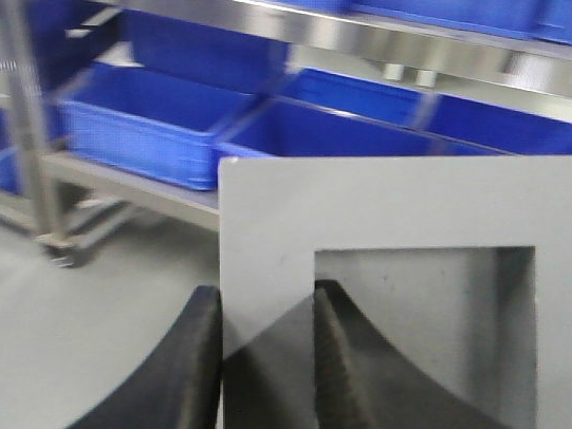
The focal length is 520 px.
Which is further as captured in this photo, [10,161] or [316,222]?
[10,161]

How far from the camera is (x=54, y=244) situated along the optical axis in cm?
148.7

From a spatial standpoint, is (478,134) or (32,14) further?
(478,134)

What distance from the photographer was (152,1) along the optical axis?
38.86 inches

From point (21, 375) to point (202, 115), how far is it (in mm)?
825

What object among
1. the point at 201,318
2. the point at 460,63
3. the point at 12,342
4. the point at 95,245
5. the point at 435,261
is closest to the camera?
the point at 201,318

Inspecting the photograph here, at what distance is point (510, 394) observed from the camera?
131mm

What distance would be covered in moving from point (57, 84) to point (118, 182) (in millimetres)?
339

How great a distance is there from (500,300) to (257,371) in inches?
2.49

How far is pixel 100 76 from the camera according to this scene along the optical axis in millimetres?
1387

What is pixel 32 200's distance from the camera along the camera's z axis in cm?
143.9

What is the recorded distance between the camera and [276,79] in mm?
1466

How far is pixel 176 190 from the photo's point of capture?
1252 mm

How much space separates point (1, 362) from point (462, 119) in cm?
131.7

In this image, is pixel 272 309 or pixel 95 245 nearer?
pixel 272 309

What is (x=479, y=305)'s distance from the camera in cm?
13.7

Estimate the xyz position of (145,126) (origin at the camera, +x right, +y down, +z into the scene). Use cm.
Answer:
(-33.5, -21.0, 121.9)

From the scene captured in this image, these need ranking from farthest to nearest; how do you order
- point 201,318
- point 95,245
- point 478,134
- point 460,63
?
point 95,245 → point 478,134 → point 460,63 → point 201,318

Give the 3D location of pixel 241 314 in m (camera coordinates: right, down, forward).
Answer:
(-0.010, 0.022, 0.117)

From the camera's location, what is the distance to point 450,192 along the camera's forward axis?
119mm

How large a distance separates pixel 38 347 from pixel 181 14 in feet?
2.898

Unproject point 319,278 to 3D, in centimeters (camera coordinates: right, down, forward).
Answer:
(0.8, 1.6, 13.0)
